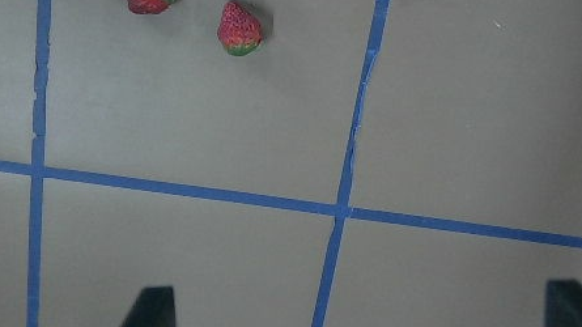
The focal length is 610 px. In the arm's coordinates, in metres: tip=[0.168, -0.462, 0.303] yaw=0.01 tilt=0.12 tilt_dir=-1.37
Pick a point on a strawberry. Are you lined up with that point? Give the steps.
Strawberry: pixel (239, 30)
Where the gripper would land: (320, 65)
Gap right in the picture: about -0.056 m
Gap up in the picture: about 0.033 m
Picture right, in the arm's axes = (cos(yaw), sin(yaw)) = (cos(0.01), sin(0.01)) = (1.000, 0.010)
Picture up, in the arm's axes = (-sin(yaw), cos(yaw)) = (-0.010, 1.000)
Move = gap right * picture right + gap up * picture up = -0.056 * (1.000, 0.010) + 0.033 * (-0.010, 1.000) = (-0.056, 0.032) m
Target = tip + move = (0.168, -0.462) + (-0.056, 0.032) = (0.112, -0.430) m
Length of the move = sqrt((-0.056)^2 + 0.032^2) = 0.064 m
Lined up (within 0.02 m)? 0.064 >= 0.02, so no
